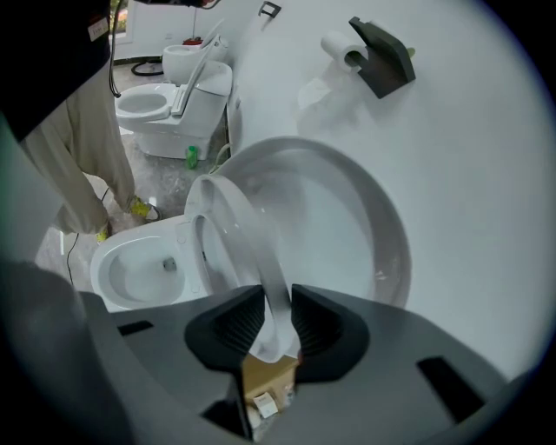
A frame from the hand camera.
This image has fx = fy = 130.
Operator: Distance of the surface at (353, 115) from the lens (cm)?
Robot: 23.4 cm
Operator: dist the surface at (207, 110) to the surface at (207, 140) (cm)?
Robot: 30.1 cm
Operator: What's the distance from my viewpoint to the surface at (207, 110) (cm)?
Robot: 50.9 cm
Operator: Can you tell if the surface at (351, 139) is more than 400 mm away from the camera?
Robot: no
